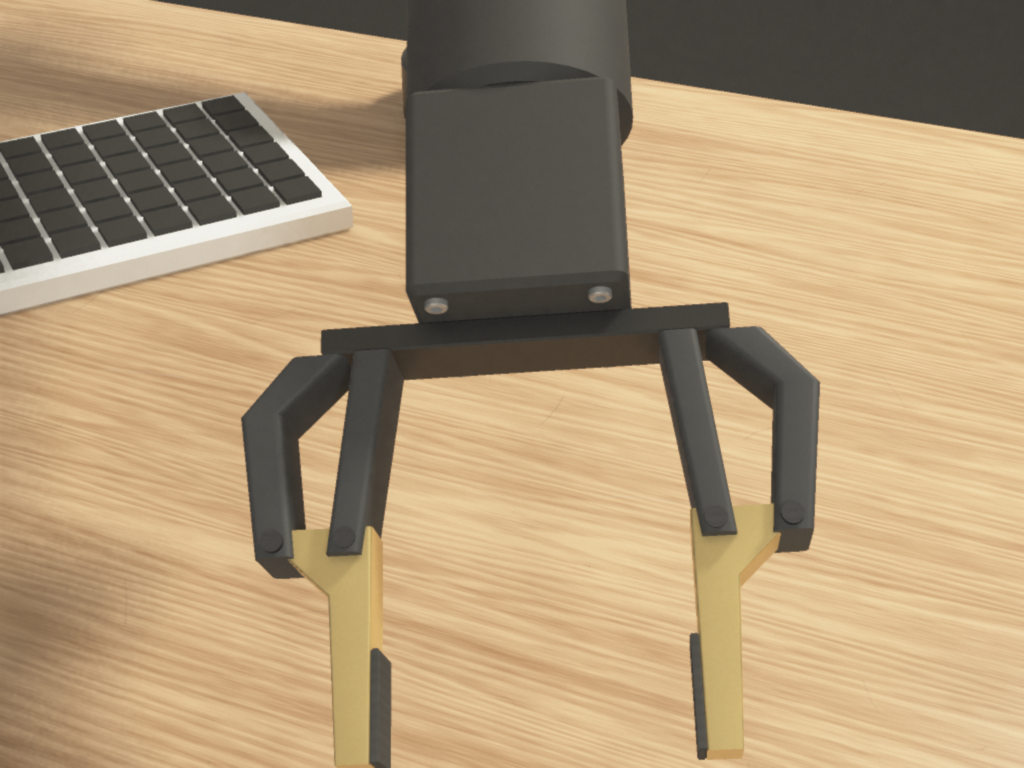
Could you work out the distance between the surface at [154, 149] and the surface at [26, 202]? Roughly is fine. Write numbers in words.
Six centimetres.
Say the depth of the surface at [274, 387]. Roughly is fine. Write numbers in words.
Thirty-two centimetres.
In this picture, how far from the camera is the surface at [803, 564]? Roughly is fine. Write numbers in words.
Forty-seven centimetres.
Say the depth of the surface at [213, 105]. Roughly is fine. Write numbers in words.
Seventy centimetres.
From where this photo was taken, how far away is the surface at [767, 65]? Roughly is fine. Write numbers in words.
Two hundred seventy-one centimetres.
